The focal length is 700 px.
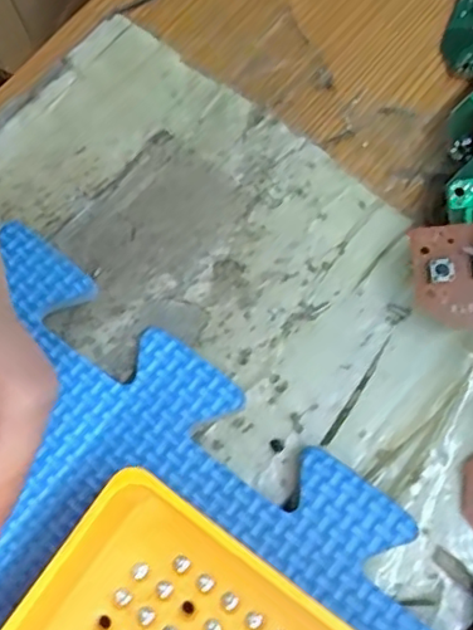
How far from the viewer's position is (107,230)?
0.217 metres

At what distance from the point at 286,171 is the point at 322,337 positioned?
0.179 feet

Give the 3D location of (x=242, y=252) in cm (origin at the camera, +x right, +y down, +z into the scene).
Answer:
(0.2, -1.9, 21.3)

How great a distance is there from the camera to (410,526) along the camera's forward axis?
0.181 m

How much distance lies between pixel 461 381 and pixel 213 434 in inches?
2.81

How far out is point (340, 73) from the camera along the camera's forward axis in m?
0.232

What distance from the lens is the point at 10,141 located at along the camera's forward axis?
0.740ft

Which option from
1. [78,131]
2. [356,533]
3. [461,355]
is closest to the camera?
[356,533]

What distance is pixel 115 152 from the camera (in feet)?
0.733

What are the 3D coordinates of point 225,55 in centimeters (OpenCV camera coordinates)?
(-0.4, -8.8, 23.8)

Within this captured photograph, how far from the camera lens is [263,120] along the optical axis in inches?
8.98

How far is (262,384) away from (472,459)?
2.36 inches

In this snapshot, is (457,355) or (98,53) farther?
(98,53)

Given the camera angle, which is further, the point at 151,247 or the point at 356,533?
the point at 151,247

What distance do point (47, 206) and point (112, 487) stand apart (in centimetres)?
10.7

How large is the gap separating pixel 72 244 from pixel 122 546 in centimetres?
9.3

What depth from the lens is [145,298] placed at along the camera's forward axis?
211 mm

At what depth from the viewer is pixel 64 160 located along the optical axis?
0.736 feet

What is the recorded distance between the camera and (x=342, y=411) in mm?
198

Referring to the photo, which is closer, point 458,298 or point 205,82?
point 458,298

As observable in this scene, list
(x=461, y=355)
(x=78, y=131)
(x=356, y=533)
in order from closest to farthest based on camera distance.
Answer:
(x=356, y=533) → (x=461, y=355) → (x=78, y=131)

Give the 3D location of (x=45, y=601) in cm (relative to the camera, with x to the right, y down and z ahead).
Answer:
(-4.5, 6.8, 16.6)

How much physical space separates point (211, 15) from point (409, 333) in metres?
0.132
